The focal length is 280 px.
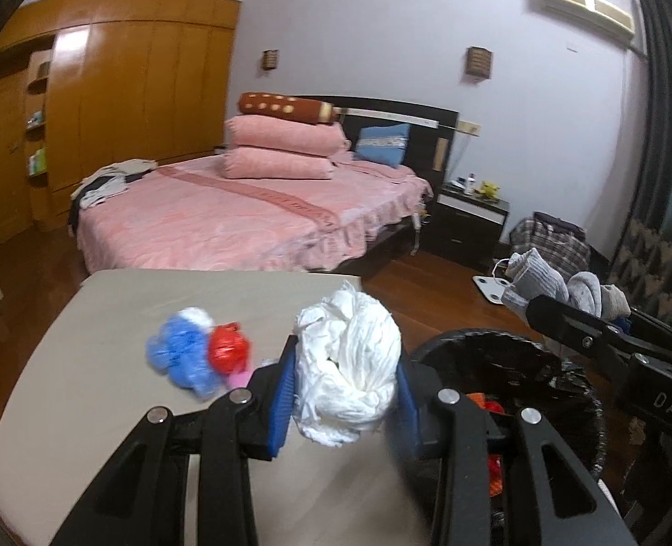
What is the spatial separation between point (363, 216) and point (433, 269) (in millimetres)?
730

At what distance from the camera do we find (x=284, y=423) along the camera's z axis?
7.7 centimetres

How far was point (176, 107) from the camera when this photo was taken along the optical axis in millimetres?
2470

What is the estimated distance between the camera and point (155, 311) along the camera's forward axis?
1.317ft

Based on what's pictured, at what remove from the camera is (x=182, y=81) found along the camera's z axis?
2.35m

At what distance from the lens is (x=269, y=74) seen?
252.3 centimetres

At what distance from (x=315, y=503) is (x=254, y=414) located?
0.708 feet

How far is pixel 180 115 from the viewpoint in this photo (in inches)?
100.96

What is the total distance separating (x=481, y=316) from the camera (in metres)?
1.33

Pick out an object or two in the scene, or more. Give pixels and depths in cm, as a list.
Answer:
- crumpled white plastic bag (350, 379): 9.1 cm
- table (112, 342): 32.4 cm

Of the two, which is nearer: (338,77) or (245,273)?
(245,273)

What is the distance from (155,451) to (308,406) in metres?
0.05

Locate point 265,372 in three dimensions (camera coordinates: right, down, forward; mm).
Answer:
(-24, 33, 89)

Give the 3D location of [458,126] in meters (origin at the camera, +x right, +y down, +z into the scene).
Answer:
(0.914, -1.110, 1.783)

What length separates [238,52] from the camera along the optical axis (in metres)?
2.61

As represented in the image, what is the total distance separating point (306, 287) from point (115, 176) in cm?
158.7

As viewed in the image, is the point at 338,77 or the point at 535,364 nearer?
the point at 535,364

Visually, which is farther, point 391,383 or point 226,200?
point 226,200
